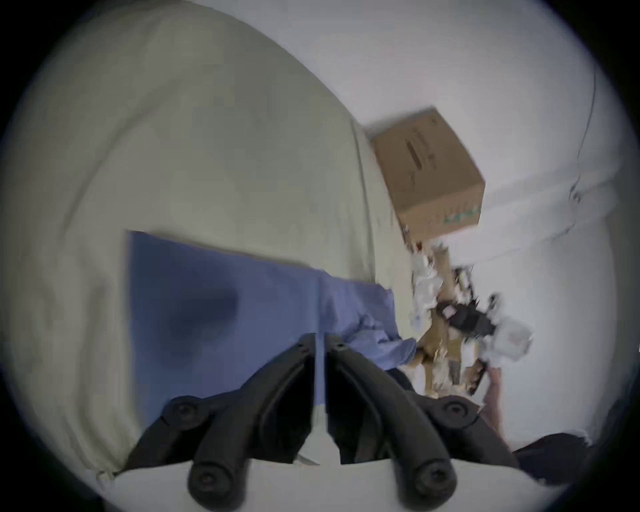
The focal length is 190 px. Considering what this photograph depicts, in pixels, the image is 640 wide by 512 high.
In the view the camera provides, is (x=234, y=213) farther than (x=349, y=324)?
No

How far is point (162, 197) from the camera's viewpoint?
125mm

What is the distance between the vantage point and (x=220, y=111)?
0.635 ft

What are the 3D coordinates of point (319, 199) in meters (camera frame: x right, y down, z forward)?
(-0.002, -0.103, 0.332)

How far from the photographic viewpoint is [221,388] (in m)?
0.125

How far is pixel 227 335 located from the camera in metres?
0.147

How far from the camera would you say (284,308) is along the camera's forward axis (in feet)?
0.672

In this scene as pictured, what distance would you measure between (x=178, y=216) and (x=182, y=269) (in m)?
0.049

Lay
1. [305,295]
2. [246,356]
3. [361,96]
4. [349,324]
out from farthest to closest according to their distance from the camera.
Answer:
[361,96]
[349,324]
[305,295]
[246,356]

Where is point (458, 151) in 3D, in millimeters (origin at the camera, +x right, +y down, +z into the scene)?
(713, -546, 711)

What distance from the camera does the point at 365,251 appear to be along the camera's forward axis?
1.441 ft

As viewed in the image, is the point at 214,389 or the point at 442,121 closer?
the point at 214,389

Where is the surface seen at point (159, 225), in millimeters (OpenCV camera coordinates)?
(-135, -26, 121)

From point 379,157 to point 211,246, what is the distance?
1.137m

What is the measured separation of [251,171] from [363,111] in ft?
3.396

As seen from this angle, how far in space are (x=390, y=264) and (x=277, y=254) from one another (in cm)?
45.2

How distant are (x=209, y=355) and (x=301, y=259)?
0.537 feet

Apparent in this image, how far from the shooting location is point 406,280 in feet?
2.388

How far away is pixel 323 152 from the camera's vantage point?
0.409m

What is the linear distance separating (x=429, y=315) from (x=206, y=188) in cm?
119.2

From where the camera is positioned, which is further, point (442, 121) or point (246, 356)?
point (442, 121)

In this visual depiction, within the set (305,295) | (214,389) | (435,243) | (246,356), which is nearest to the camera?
(214,389)

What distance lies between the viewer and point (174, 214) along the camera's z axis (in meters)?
0.134
